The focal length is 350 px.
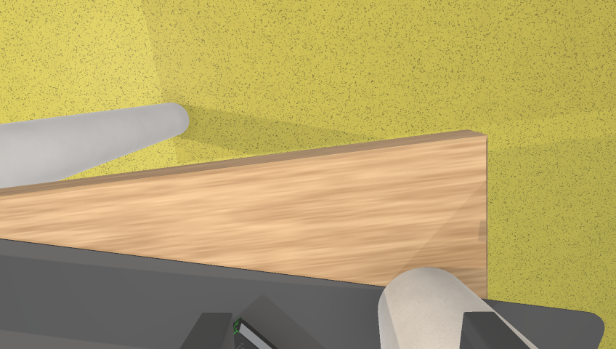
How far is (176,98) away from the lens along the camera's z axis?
3.089 ft

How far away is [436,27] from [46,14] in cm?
100.6

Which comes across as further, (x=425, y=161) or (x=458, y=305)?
(x=425, y=161)

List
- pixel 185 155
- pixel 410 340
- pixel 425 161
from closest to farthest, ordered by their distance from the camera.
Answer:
pixel 410 340, pixel 425 161, pixel 185 155

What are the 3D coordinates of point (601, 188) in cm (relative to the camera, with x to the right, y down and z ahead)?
(84.8, 4.1, 100.0)

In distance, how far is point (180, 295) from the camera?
21.2 centimetres

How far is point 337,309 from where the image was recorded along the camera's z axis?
21.4 centimetres

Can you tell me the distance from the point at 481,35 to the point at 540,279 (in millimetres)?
758

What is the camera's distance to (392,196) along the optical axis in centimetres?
19.6

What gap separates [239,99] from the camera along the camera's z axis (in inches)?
37.08

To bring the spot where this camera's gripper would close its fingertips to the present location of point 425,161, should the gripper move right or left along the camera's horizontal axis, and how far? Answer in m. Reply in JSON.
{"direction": "right", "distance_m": 0.054}

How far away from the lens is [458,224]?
200 millimetres

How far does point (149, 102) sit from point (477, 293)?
947 mm

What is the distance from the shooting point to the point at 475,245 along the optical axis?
20.4cm

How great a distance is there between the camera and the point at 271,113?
0.951m

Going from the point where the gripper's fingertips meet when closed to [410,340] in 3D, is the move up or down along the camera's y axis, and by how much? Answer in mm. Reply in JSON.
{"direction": "down", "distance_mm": 30}

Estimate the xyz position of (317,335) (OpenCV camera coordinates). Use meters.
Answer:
(0.006, 0.101, 0.218)

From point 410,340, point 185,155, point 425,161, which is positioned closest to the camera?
point 410,340

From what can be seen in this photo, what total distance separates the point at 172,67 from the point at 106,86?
190 millimetres

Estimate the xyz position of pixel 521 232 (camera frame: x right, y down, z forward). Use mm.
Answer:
(639, 172, 1035)

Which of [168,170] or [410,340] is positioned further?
[168,170]

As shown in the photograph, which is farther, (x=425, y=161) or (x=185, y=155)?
(x=185, y=155)

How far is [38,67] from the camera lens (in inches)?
36.35

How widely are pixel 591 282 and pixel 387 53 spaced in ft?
3.119

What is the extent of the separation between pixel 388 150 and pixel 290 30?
79.8 centimetres

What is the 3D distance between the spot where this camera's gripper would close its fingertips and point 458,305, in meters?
0.092

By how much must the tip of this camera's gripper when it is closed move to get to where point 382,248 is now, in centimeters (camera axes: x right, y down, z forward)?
(3.3, 0.2, 11.2)
